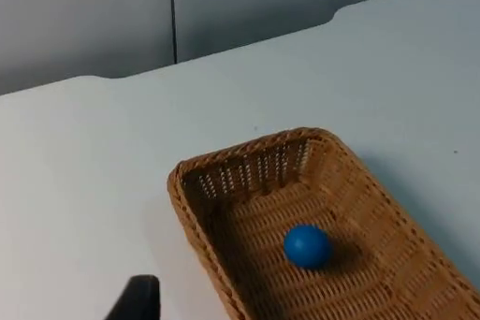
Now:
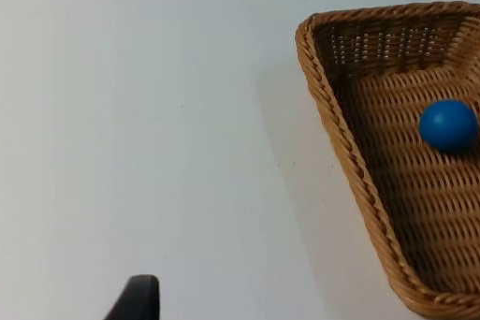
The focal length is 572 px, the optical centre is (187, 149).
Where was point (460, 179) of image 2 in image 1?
[330, 289]
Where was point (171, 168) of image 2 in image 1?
out of view
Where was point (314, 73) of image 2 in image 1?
[189, 222]
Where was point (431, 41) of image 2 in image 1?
[284, 163]
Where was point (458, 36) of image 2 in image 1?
[305, 155]
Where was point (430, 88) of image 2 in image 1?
[292, 205]
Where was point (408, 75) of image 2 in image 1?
[271, 195]
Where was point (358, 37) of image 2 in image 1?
[223, 173]
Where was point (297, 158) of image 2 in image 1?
[189, 298]
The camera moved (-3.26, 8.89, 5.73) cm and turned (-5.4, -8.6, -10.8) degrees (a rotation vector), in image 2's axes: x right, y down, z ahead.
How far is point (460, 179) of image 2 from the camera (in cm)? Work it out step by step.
Match in image 1: (330, 289)
Lens distortion: small
Corrected for the turn = (330, 289) rotated by (5.4, 8.6, 10.8) degrees = (396, 271)
Disparity in y = 271 - 179 = 92 px
Pixels from centre = 271 - 149 = 122 px
Depth = (focal length × move down - pixels from centre × move ahead) / disparity = (572 × 8.89 - 122 × 5.73) / 92 = (5085.08 - 699.06) / 92 = 4386.02 / 92 = 47.7 cm
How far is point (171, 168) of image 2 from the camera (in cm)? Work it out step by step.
Match in image 1: out of view, so can't triangulate
Estimated depth ≈ 49.9 cm
